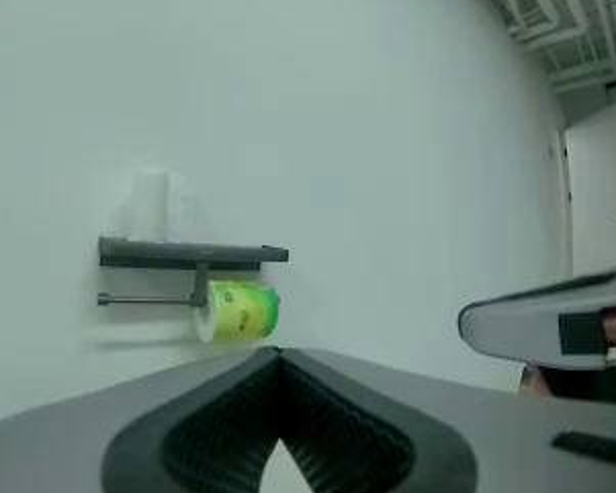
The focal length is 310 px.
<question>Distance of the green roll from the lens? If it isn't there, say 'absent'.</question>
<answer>432 mm</answer>
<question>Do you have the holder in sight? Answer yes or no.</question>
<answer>Yes</answer>
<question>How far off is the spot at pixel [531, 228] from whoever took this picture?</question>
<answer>1510 mm</answer>
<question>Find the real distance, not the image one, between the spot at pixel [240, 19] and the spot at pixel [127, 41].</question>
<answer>240 mm</answer>
